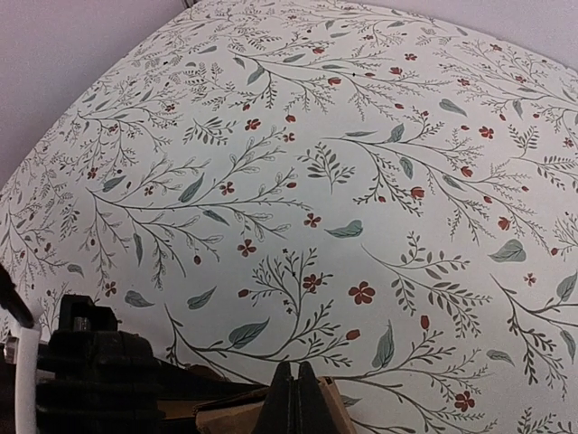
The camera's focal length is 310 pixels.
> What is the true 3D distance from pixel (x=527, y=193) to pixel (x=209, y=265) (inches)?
10.9
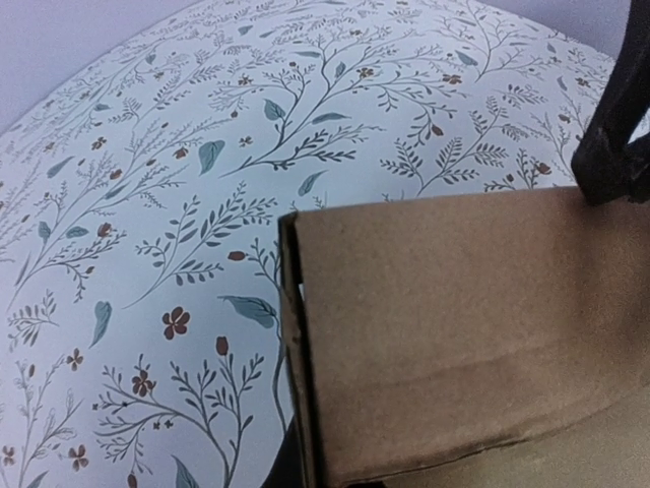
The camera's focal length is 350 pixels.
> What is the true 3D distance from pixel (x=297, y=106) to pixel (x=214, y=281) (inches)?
5.9
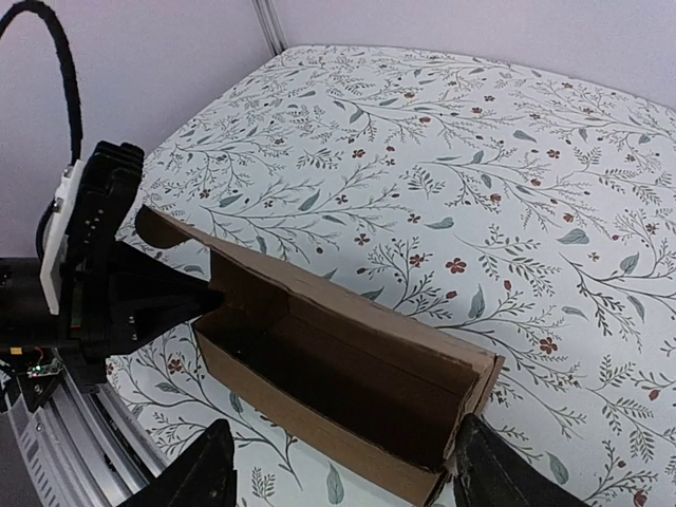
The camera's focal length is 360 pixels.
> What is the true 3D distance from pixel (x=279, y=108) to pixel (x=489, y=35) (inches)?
14.9
